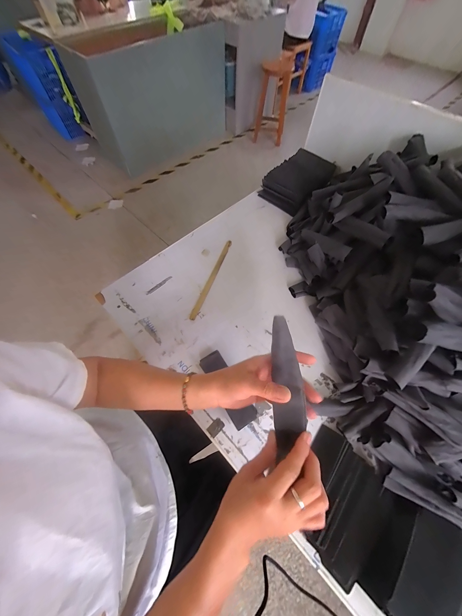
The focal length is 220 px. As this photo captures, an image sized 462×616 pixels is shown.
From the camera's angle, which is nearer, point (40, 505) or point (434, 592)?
point (40, 505)

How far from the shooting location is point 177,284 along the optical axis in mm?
586

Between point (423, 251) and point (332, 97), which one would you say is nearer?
point (423, 251)

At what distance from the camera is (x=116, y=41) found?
4.641ft

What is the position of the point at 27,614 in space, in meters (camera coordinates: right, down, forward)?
(-0.156, 0.235, 0.170)

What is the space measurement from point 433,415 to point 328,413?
16.0 centimetres

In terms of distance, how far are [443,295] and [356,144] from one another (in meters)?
0.62

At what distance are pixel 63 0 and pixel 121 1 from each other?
46.2 cm

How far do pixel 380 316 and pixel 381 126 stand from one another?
1.928 ft

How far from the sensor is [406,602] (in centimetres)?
29.7

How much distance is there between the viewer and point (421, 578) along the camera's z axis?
12.14 inches

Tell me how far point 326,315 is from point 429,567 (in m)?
0.40

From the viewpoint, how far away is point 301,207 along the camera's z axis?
0.70 meters

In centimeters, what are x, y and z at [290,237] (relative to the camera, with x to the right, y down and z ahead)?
(17.2, -20.2, 63.7)

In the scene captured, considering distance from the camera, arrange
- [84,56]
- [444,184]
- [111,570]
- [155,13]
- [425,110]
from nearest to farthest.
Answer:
[111,570]
[444,184]
[425,110]
[84,56]
[155,13]

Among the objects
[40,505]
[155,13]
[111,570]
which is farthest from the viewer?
[155,13]

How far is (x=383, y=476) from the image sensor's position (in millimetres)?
376

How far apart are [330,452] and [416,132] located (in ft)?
2.69

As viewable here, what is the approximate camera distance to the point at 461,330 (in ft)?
1.02

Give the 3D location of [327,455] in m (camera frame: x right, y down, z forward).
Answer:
(0.188, 0.286, 0.427)

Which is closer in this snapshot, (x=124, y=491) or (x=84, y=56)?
(x=124, y=491)

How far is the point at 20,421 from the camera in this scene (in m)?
0.20

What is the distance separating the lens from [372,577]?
0.32m
